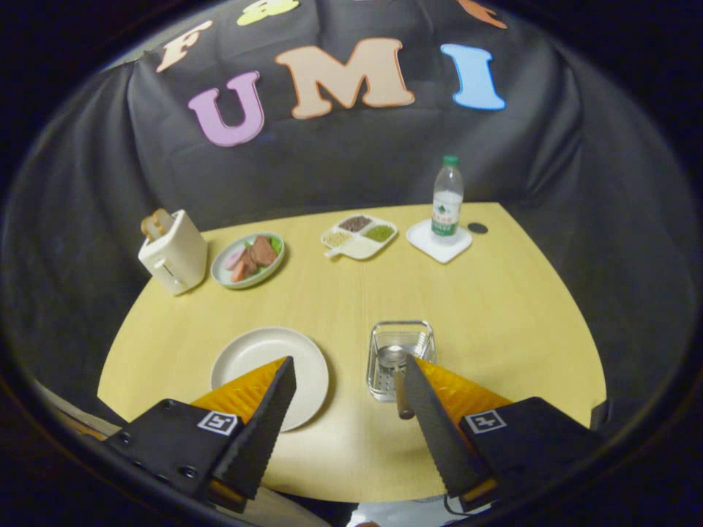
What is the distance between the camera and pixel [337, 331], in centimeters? 40.0 cm
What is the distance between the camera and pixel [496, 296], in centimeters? 40.6 cm
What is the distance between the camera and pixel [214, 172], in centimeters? 67.2 cm
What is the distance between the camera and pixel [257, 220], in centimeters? 83.7 cm
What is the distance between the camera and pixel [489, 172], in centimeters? 63.0 cm
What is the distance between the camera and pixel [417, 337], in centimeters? 30.8 cm
